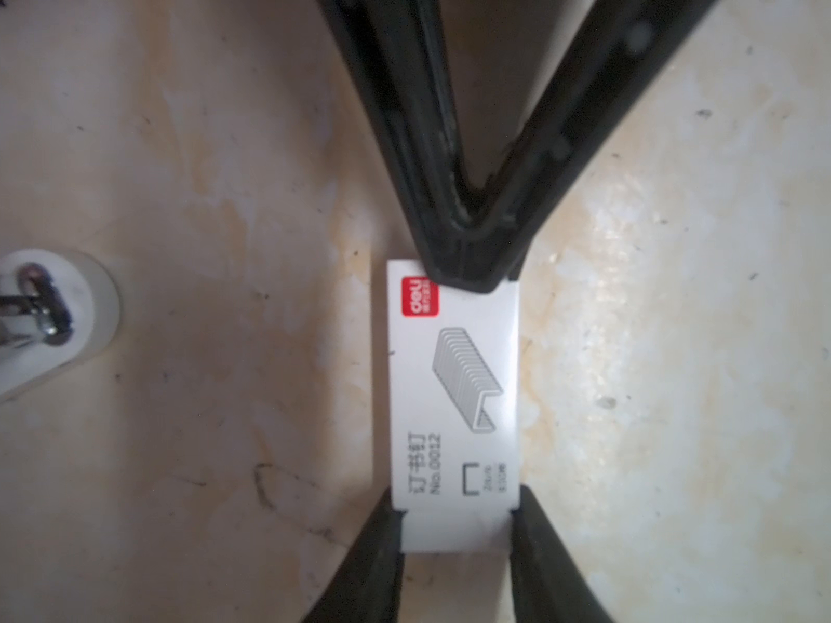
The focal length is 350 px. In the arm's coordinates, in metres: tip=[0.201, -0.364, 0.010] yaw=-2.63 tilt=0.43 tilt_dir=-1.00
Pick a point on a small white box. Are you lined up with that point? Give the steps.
Small white box: at (454, 329)
Where the gripper would land: (453, 511)
Offset right in the image ~ 0.001 m
Offset up in the image ~ 0.047 m
Image right, in the arm's axes = (cos(yaw), sin(yaw)) = (cos(-2.63), sin(-2.63)) = (-0.872, -0.490)
Image up, in the arm's axes = (-sin(yaw), cos(yaw)) = (0.490, -0.872)
Move = offset right * image right + offset up * image up = 0.001 * (-0.872, -0.490) + 0.047 * (0.490, -0.872) = (0.022, -0.041) m
Goal = tip + move = (0.201, -0.364) + (0.022, -0.041) = (0.223, -0.405) m
Length of the move = sqrt(0.022**2 + (-0.041)**2) = 0.047 m
Lined up (within 0.02 m)? 0.047 >= 0.02, so no
